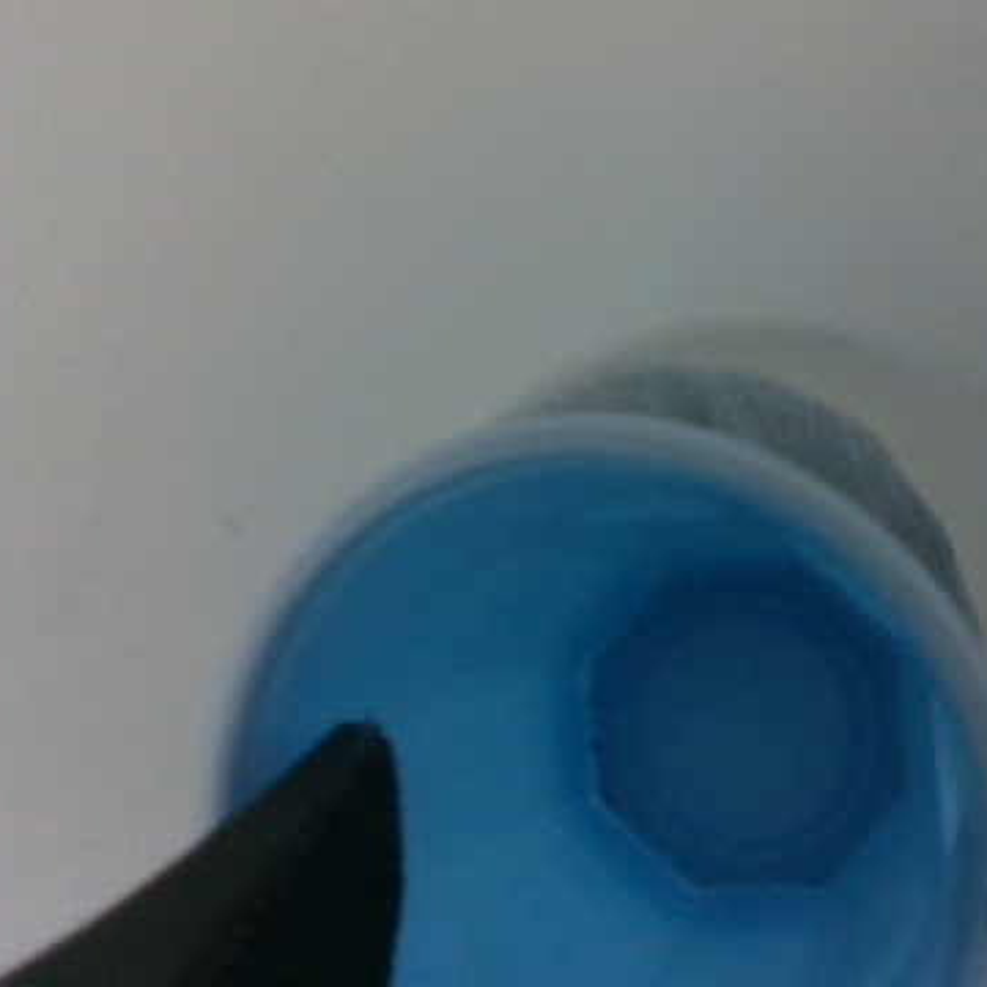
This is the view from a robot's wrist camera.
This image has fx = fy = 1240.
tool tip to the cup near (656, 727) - 6 cm
